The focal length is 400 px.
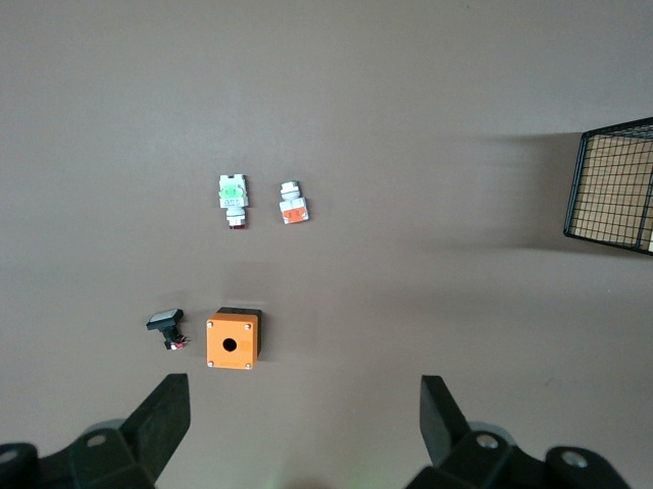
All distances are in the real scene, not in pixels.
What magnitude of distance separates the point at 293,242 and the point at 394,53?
1.061ft

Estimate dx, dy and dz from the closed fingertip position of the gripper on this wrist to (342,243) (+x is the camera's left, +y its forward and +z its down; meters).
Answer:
(-0.030, 0.466, -0.070)

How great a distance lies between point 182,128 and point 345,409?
532 millimetres

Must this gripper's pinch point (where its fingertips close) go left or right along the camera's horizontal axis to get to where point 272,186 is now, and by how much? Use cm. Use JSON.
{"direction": "left", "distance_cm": 7.9}

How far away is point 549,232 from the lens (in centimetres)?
61.3

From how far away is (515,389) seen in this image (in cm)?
65.7

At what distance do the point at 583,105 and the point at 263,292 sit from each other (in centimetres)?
56.6

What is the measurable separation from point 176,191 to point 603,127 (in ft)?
2.07

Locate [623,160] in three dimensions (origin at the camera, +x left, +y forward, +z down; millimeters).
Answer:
(-430, 572, -129)

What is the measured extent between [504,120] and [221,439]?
2.317 feet

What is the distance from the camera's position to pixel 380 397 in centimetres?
67.0

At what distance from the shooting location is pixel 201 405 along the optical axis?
0.69m

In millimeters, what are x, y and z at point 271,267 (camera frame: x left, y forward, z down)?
(94, 642, 30)

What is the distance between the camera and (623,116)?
58.1 cm

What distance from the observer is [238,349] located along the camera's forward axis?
0.60 m

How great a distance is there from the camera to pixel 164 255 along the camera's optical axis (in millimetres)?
646

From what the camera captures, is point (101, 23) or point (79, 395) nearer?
point (101, 23)

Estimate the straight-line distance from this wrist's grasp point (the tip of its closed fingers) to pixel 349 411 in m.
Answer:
0.56

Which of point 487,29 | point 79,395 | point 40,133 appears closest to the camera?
point 487,29

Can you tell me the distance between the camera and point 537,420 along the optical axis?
2.182ft

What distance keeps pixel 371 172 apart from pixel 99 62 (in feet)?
1.48

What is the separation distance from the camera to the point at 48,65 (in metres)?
0.60

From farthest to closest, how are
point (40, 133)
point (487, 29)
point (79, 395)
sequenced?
point (79, 395) → point (40, 133) → point (487, 29)

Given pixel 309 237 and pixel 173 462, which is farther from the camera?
pixel 173 462

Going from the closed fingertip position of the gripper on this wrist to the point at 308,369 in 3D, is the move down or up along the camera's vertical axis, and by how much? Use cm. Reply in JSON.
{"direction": "down", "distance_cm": 14.1}

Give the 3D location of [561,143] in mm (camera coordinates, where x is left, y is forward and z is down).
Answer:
(-349, 591, -160)

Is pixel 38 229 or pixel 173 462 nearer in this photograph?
pixel 38 229
